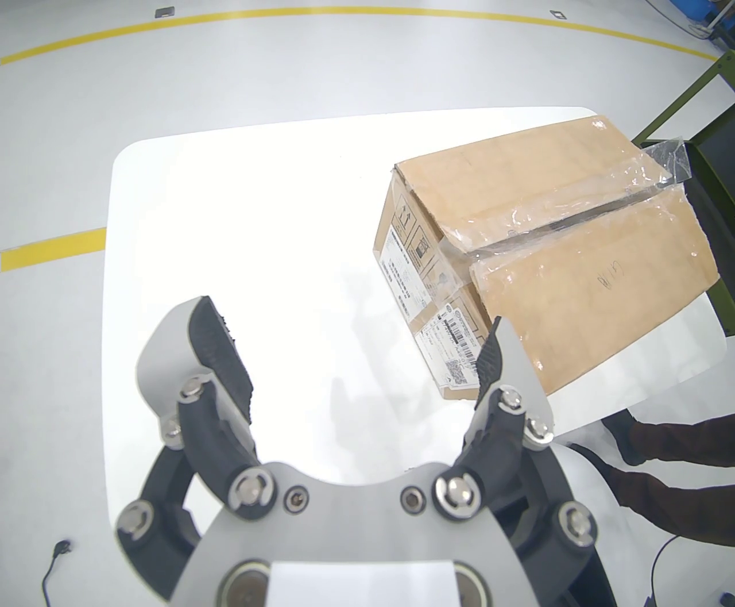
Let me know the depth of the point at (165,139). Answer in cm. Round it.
44 centimetres or so.
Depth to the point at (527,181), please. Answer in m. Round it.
Roughly 0.26 metres from the viewpoint.
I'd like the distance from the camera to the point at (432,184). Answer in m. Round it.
Looks like 0.25 metres.
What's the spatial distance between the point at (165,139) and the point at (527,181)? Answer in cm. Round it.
I get 55 centimetres.
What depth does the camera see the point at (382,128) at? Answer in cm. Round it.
Its depth is about 49 centimetres.
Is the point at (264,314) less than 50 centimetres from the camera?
Yes
